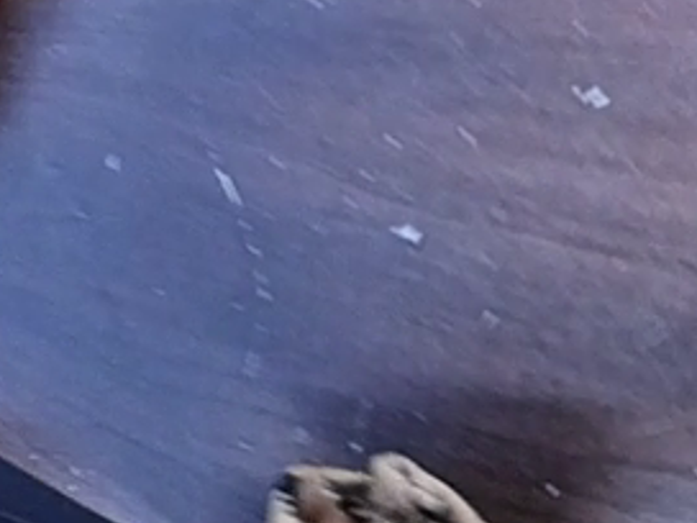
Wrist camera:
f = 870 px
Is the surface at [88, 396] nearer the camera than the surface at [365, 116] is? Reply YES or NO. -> NO
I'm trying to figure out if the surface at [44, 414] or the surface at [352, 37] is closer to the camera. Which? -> The surface at [352, 37]
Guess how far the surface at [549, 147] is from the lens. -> Approximately 15.8 cm
